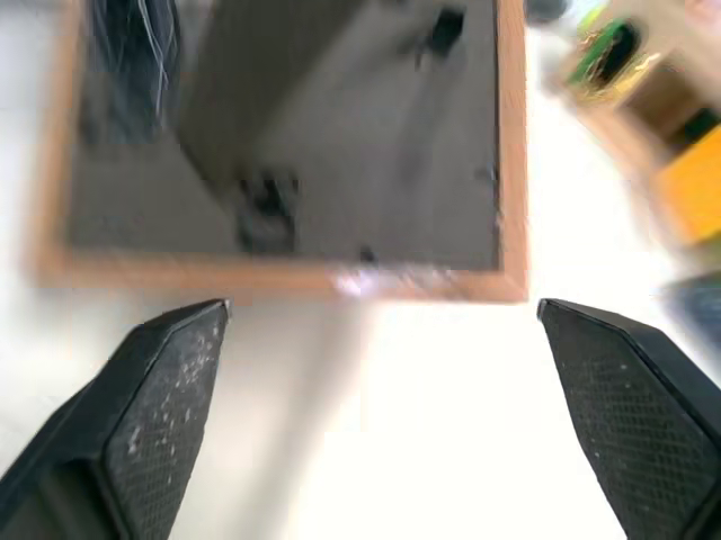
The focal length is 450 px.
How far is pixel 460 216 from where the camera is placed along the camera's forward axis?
5.98 inches

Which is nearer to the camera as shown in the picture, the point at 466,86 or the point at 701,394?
the point at 701,394

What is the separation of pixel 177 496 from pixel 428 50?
15.4 centimetres

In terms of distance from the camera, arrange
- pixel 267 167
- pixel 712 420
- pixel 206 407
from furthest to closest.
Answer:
pixel 267 167 > pixel 206 407 > pixel 712 420

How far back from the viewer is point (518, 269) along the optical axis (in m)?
0.150

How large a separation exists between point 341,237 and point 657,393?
102mm

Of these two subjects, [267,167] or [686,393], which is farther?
[267,167]

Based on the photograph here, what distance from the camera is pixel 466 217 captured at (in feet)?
0.498

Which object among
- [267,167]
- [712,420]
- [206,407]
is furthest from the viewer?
[267,167]

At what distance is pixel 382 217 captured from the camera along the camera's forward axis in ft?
0.496

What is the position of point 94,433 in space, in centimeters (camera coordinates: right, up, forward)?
(-3.4, -2.1, 5.7)

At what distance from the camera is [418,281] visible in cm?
14.9

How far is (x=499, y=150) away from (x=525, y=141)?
0.40 inches

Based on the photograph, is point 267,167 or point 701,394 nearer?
point 701,394

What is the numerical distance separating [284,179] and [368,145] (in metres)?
0.031

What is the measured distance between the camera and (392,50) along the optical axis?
156 mm

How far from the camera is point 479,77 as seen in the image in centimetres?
15.9

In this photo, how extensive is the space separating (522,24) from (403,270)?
0.103 m

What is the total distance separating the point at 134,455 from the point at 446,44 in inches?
6.22

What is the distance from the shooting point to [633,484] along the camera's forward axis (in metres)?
0.069

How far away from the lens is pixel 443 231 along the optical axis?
151 millimetres

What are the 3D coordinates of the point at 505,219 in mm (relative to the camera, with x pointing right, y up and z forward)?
(52, 17, 152)

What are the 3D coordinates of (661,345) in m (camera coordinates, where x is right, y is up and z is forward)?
(0.049, -0.012, 0.070)
